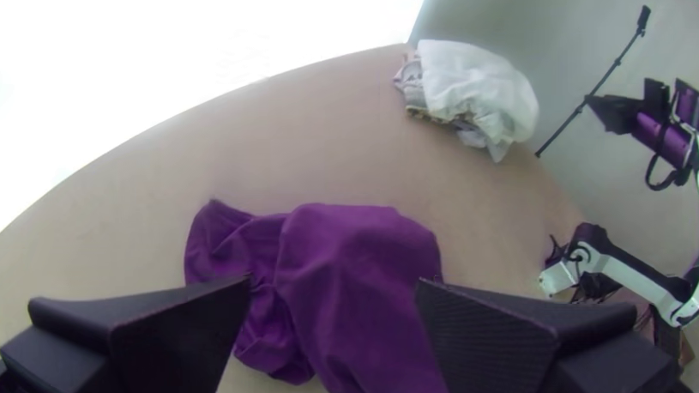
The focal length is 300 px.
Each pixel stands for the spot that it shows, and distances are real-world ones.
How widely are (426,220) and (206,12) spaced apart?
0.668m

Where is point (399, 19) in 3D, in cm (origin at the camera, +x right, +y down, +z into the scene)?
(19.7, -67.5, 97.3)

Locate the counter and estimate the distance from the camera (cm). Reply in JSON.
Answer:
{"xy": [328, 146], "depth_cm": 50.3}

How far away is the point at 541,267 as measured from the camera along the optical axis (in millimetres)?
476

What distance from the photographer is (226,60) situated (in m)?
0.695

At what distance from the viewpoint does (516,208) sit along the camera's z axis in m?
0.536

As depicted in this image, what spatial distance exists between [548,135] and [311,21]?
1675 mm

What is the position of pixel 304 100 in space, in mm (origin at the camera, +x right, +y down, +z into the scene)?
(-87, -187, 552)

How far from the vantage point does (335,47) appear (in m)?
0.916

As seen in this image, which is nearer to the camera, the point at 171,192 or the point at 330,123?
the point at 171,192

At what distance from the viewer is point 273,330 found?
31.0 cm

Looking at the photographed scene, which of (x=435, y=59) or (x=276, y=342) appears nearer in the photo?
(x=276, y=342)

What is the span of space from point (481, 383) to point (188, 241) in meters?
0.385

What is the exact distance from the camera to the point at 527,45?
1.418 metres

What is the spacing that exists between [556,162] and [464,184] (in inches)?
56.35

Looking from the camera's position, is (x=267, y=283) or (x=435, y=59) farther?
(x=435, y=59)

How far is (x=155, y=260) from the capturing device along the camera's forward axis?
334 mm

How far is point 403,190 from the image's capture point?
48.9cm

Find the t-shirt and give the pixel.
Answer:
(361, 301)
